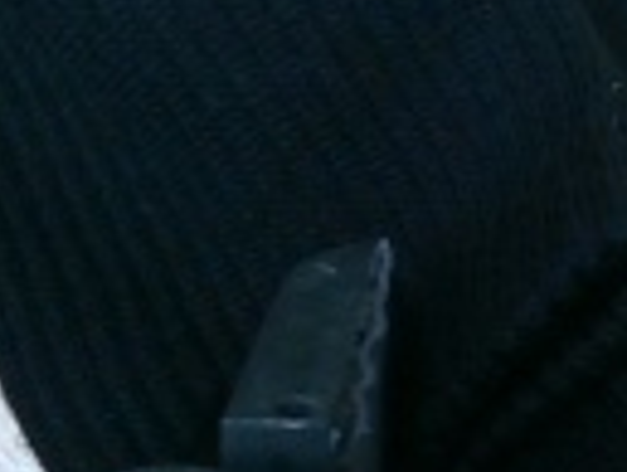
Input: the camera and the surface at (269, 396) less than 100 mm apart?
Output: Yes.
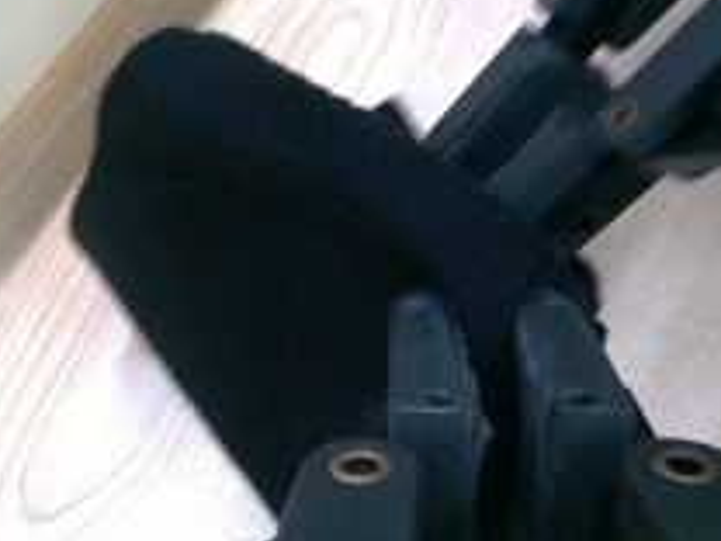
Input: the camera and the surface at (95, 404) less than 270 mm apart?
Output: Yes.
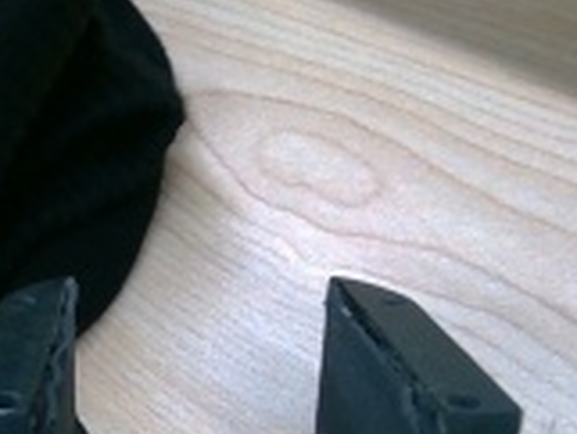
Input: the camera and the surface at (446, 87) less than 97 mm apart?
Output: No.
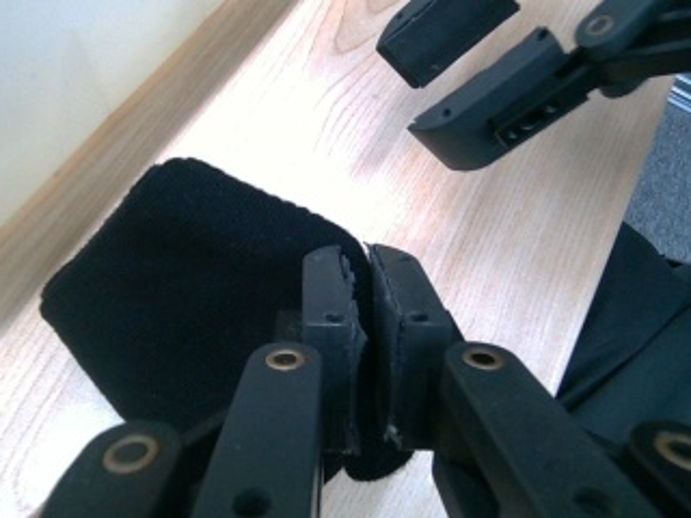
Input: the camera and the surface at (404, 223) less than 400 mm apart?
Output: Yes.
